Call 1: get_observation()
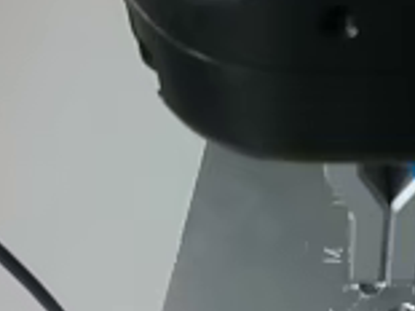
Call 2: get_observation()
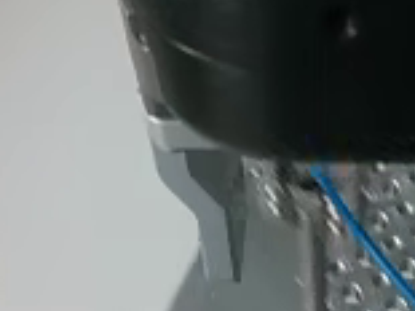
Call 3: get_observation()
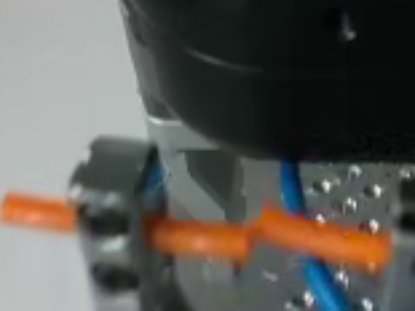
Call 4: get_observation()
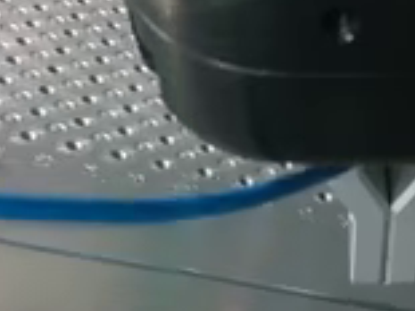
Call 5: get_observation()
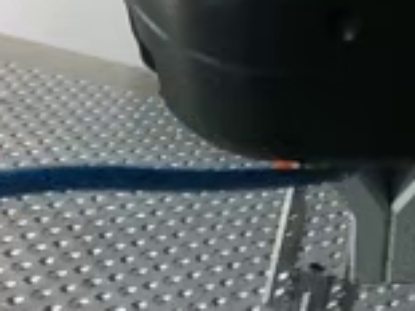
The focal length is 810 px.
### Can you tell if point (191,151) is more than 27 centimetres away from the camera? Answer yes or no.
Yes.

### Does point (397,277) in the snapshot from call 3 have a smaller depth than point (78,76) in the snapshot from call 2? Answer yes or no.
Yes.

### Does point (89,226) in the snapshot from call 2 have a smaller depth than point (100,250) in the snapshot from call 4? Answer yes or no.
No.

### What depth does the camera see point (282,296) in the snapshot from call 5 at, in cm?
28.8 centimetres.

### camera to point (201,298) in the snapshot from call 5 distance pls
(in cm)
46.2 centimetres.

